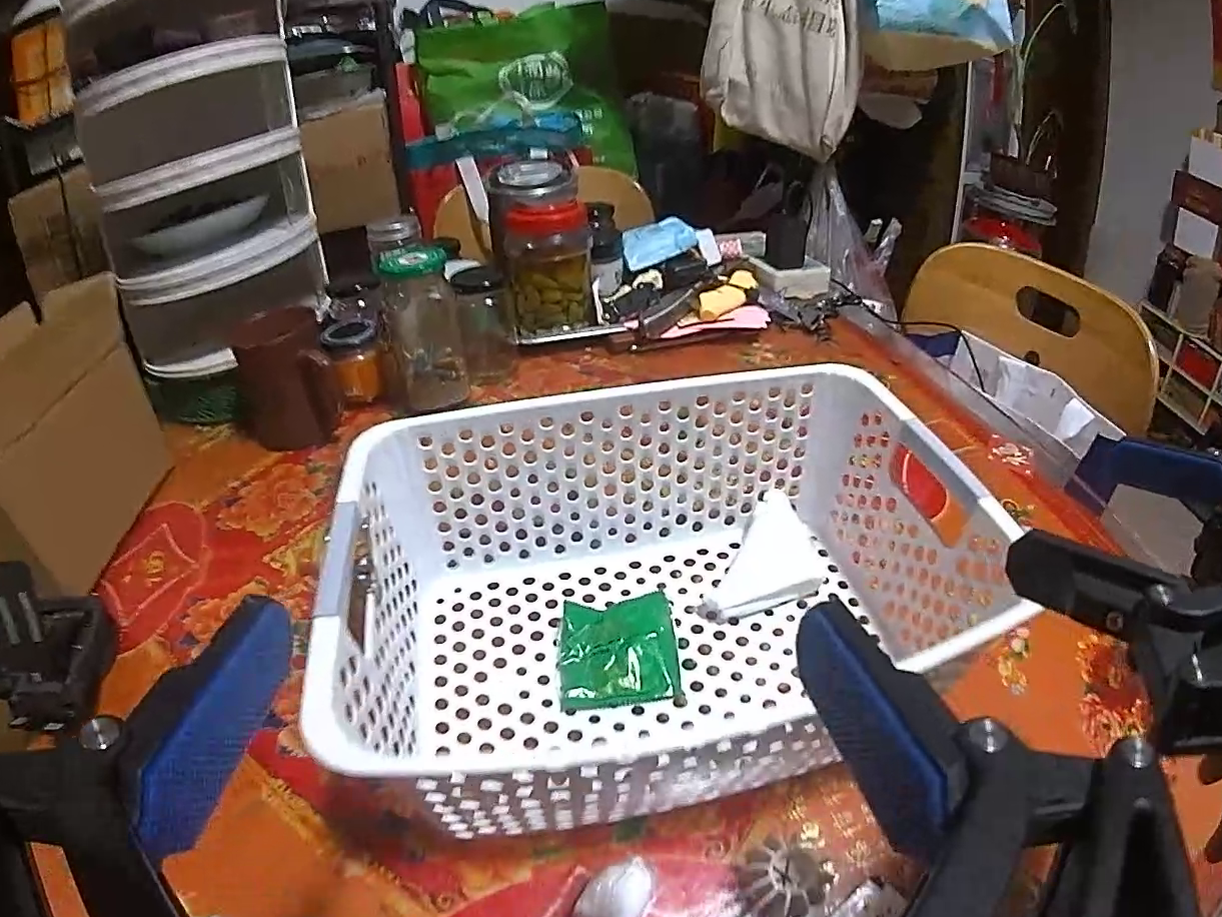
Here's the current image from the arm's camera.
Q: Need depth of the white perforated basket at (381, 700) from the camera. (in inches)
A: That's 9.6 inches.
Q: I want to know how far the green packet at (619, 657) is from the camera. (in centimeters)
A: The depth is 31.3 centimeters.
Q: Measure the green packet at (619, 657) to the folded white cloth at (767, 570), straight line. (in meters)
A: Straight line: 0.102 meters.
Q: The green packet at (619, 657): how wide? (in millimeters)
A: Around 67 millimeters, I'd say.
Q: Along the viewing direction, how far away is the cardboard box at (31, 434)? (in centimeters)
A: Around 33.3 centimeters.
